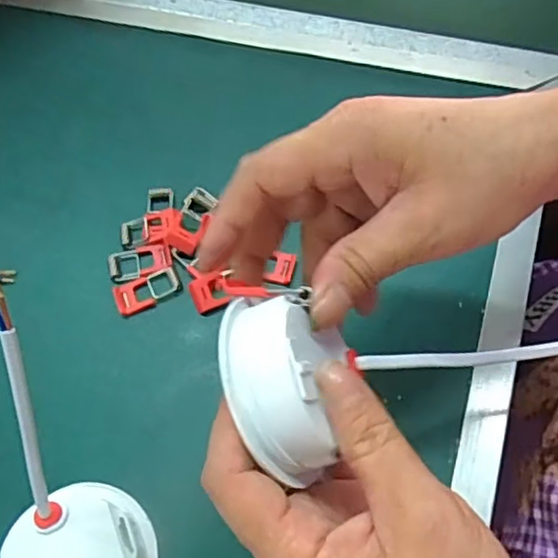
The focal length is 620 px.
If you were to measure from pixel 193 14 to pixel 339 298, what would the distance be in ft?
1.035

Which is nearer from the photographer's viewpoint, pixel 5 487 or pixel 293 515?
pixel 293 515

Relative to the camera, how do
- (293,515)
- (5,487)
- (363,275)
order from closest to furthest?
(293,515) < (363,275) < (5,487)

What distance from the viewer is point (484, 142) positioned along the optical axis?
0.692ft

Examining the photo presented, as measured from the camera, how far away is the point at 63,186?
1.297ft

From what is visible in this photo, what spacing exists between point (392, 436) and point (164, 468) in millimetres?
151

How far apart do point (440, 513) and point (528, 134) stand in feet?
0.418

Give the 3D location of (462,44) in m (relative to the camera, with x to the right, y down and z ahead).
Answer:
(0.124, -0.159, 0.426)

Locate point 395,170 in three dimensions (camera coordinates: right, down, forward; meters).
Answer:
(0.041, -0.038, 0.218)

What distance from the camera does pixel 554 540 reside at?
314 millimetres

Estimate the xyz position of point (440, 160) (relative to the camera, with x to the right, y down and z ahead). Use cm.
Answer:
(5.5, -4.0, 21.1)

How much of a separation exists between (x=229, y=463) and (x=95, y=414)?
0.149 metres

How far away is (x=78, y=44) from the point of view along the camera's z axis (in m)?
0.448

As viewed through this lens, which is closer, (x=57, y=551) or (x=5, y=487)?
(x=57, y=551)

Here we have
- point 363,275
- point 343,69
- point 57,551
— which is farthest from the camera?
point 343,69

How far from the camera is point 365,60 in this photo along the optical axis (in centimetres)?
41.6

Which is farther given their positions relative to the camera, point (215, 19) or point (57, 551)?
point (215, 19)

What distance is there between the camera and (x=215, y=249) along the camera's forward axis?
23.8 centimetres

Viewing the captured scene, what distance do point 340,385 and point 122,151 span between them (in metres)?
0.255

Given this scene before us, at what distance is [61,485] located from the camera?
1.003 feet

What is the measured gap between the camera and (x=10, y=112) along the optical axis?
42.6 centimetres

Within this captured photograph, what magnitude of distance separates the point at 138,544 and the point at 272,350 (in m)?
0.135

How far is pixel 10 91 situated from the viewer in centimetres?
43.5
